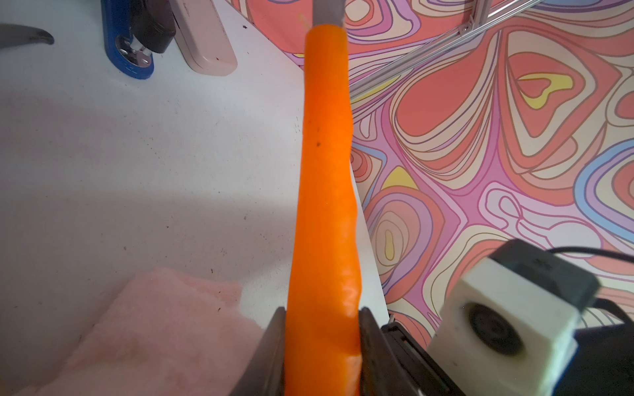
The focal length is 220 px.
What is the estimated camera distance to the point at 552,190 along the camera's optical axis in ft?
1.82

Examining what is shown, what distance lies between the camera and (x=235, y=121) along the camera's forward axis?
32.6 centimetres

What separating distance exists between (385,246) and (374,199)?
0.504 feet

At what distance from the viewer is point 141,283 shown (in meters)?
0.18

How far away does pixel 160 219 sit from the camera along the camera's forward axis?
0.678ft

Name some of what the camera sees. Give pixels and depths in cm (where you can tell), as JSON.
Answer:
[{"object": "pale-pink rag", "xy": [154, 336]}, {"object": "handle", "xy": [325, 171], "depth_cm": 8.6}]

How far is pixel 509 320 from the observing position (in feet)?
0.26

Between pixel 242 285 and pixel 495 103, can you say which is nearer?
pixel 242 285

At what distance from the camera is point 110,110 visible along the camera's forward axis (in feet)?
0.64

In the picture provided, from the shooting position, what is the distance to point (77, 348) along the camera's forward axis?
144 millimetres

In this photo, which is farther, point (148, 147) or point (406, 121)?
point (406, 121)

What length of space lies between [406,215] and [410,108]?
0.32m

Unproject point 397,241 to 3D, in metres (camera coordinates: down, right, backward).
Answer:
(0.143, 0.261, -0.733)

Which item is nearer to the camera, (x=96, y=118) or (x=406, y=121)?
(x=96, y=118)

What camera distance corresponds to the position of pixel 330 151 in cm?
8.7

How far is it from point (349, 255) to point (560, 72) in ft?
2.68

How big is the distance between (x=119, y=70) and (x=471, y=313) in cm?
31.7

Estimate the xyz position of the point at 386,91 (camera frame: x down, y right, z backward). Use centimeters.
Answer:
(-32.7, 23.3, -75.3)
